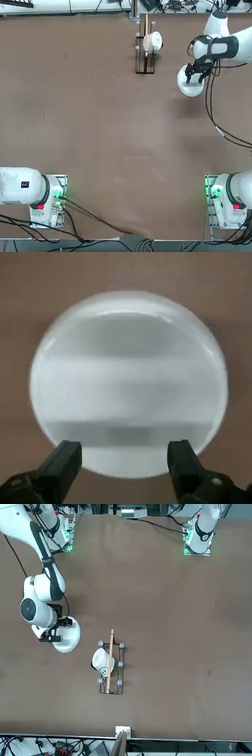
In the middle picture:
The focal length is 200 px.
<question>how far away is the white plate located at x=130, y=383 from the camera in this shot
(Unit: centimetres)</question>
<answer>The white plate located at x=130, y=383 sits about 16.4 centimetres away.</answer>
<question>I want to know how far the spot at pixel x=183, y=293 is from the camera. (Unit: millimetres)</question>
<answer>I'd estimate 163 millimetres.</answer>
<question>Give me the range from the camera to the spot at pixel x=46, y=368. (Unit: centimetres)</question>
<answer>I'd estimate 16.7 centimetres.</answer>
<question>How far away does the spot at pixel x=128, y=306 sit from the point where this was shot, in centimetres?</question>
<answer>14.7 centimetres or so.</answer>
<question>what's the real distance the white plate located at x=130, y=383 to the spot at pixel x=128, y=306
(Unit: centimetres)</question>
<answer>roughly 5.8 centimetres</answer>
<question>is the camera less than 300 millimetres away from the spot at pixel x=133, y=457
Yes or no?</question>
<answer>Yes.</answer>
